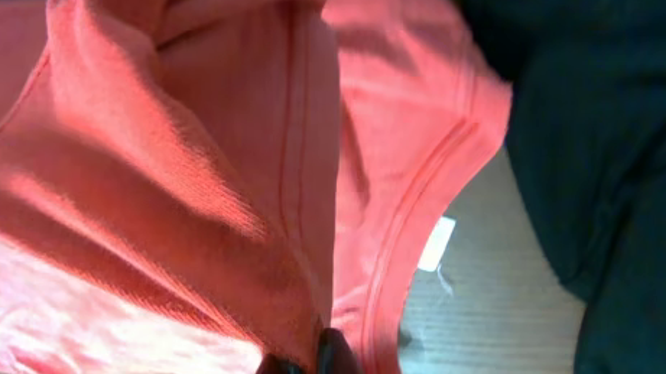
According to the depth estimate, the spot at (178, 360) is 31.6 centimetres from the camera.
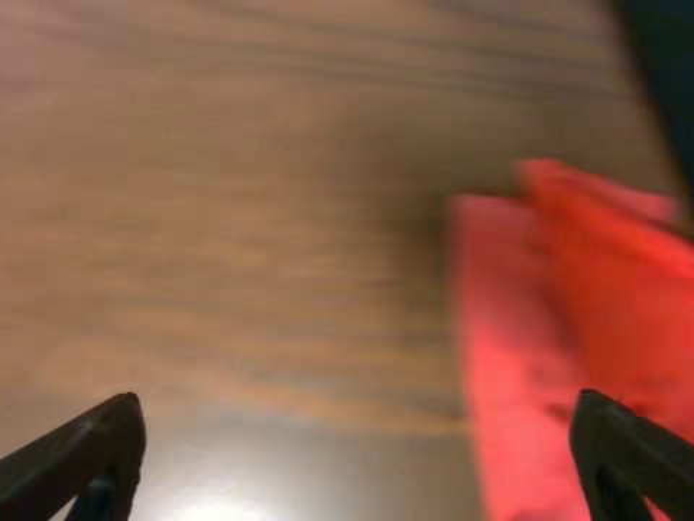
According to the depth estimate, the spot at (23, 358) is 24.3 centimetres from the camera.
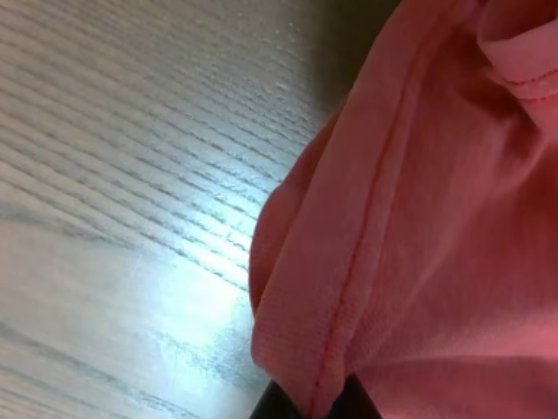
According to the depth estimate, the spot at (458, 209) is 15.2 centimetres from the camera.
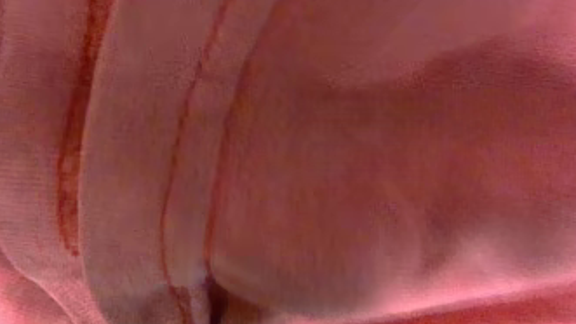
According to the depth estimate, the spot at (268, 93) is 8.6 centimetres from the camera.
